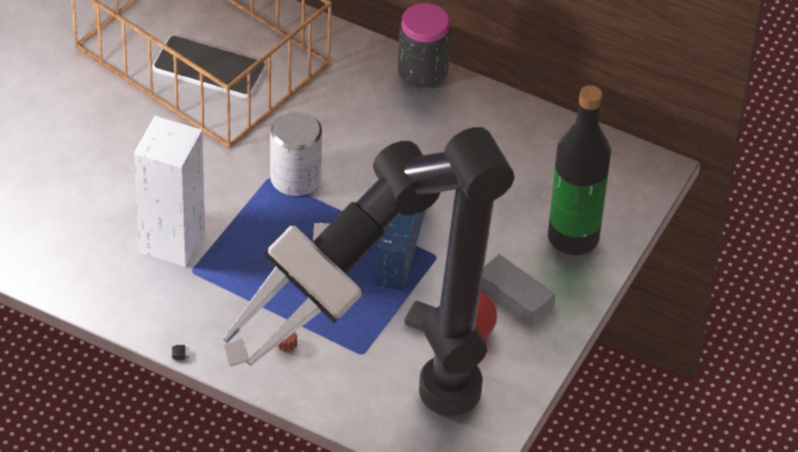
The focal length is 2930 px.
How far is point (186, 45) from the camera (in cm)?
445.6
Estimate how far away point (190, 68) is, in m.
4.425
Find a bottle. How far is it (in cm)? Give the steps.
Location: (580, 180)
Edges: (555, 167), (608, 173)
Size in the image = √((608 - 555)² + (173 - 167)²) = 53 px
Real size ≈ 7.4 cm
Distance from the camera = focal length × real size / size in the image = 2930 × 7.4 / 53 = 409.1 cm
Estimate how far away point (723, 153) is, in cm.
451.6
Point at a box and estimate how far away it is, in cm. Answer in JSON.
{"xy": [169, 190], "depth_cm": 406.7}
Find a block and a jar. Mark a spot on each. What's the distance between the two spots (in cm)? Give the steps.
Block: at (517, 289), depth ≈ 414.1 cm
Jar: at (423, 45), depth ≈ 435.0 cm
Difference in the image plane ≈ 38.0 cm
Depth difference = 435.0 - 414.1 = 20.9 cm
Total distance = √(difference in the image plane² + depth difference²) = √(38.0² + 20.9²) = 43.4 cm
